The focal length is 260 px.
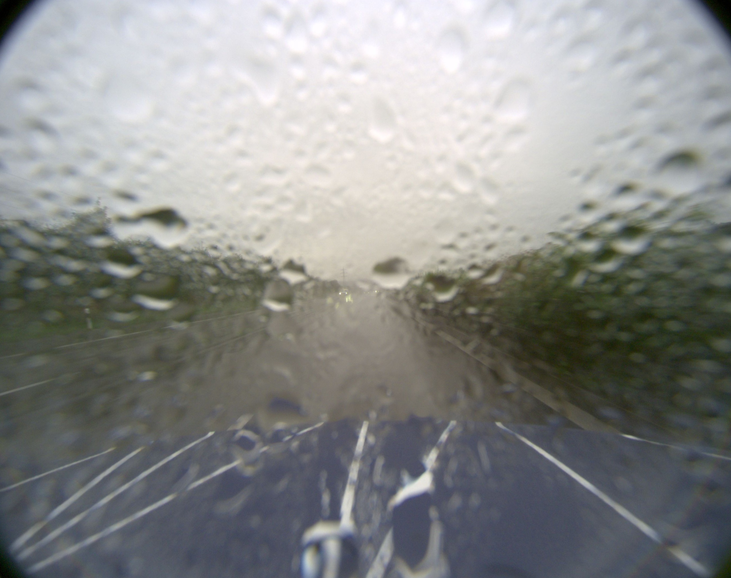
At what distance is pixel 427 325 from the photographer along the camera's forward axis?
36.4 feet

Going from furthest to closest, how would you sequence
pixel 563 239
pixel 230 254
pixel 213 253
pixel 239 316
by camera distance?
pixel 230 254 → pixel 213 253 → pixel 239 316 → pixel 563 239

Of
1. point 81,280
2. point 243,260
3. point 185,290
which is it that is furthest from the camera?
point 243,260

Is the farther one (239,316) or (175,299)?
(175,299)

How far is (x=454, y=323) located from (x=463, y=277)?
4.66m

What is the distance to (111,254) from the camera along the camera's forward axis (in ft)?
70.0

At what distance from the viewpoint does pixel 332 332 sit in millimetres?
7874

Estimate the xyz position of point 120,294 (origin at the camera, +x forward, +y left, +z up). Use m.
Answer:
(19.15, 18.08, -0.42)

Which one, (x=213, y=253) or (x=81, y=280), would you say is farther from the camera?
(x=213, y=253)

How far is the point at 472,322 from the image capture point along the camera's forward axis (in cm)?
785

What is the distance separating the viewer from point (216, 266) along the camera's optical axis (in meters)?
36.5

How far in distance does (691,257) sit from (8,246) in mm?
27376

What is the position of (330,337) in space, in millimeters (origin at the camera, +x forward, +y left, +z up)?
(7825, 1073, -1482)

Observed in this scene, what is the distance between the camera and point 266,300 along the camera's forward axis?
134 ft

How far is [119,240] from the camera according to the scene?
66.1 feet

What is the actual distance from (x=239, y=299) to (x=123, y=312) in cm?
1597

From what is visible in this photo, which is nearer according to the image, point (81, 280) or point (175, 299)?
point (81, 280)

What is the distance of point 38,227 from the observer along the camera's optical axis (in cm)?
1661

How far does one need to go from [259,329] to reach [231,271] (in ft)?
101

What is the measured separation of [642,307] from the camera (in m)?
2.98

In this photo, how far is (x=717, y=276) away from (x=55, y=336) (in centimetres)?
1961

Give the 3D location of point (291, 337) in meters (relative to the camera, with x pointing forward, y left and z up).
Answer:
(9.45, 2.72, -1.76)

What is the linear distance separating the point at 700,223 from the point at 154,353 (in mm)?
10503
